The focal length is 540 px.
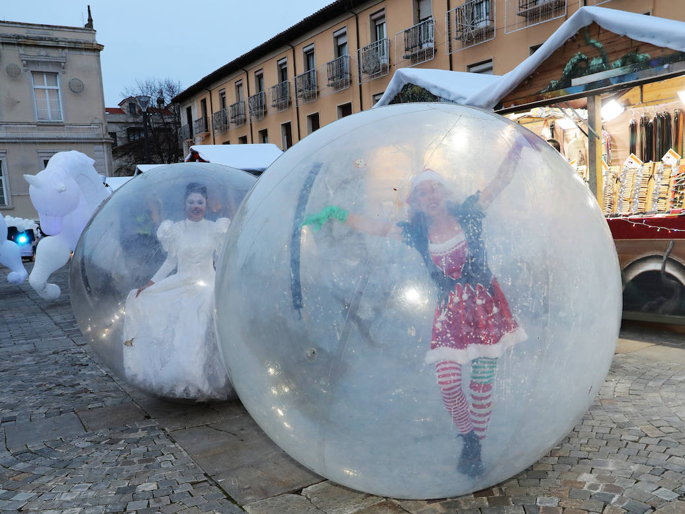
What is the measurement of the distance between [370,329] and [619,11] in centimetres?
536

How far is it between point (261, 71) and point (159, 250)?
27.2m

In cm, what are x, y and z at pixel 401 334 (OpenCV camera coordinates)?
(23, 30, 205)

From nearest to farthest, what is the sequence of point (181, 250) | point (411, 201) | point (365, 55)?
point (411, 201)
point (181, 250)
point (365, 55)

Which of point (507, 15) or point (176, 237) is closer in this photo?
point (176, 237)

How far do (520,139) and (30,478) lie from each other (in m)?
3.33

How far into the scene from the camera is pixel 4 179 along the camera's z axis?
1300 inches

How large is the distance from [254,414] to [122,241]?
182cm

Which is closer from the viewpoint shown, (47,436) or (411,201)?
(411,201)

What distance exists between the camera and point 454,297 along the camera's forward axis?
2033 mm

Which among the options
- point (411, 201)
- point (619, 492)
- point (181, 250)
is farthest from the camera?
point (181, 250)

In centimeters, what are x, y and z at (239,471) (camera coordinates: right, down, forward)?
(-59, 123, 314)

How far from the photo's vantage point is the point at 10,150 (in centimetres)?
3312

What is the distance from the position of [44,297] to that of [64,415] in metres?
6.52

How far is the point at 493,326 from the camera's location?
2048mm

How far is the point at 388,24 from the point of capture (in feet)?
66.2

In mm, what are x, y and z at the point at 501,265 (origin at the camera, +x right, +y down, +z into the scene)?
(624, 32, 2071)

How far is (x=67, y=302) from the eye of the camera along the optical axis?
414 inches

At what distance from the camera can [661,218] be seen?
5858 millimetres

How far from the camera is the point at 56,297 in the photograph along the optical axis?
10.3 meters

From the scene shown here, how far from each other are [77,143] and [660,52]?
35.9m

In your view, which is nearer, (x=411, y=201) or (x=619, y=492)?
(x=411, y=201)

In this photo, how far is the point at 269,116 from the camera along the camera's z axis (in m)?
28.4
